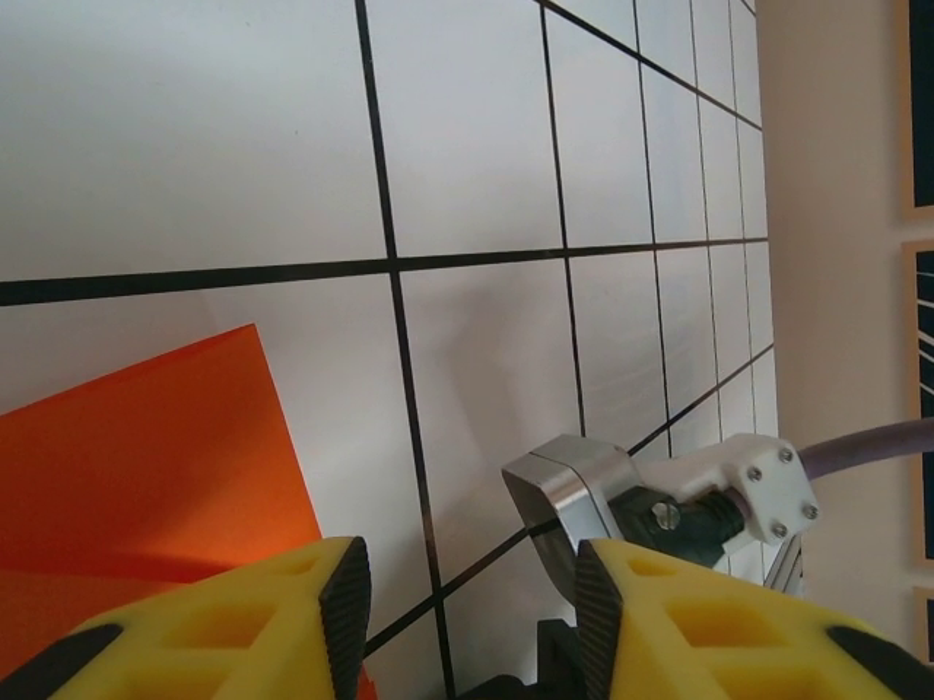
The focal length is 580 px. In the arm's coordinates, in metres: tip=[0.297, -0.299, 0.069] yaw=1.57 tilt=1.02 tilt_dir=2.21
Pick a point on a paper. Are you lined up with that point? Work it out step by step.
Paper: at (146, 452)
Spot straight below the gripper: (266, 516)
Offset right in the picture ≈ -0.026 m
Offset up in the picture ≈ 0.016 m
Picture right, in the arm's axes = (cos(yaw), sin(yaw)) = (cos(1.57), sin(1.57)) = (0.001, 1.000)
Picture up, in the arm's axes = (-sin(yaw), cos(yaw)) = (-1.000, 0.001)
Move = offset right × picture right + offset up × picture up = -0.026 × (0.001, 1.000) + 0.016 × (-1.000, 0.001) = (-0.016, -0.026) m
Goal = tip + move = (0.297, -0.299) + (-0.016, -0.026) = (0.281, -0.325) m
Distance to move = √((-0.016)² + (-0.026)²) = 0.031 m
Lined up (within 0.02 m)? 0.031 ≥ 0.02, so no
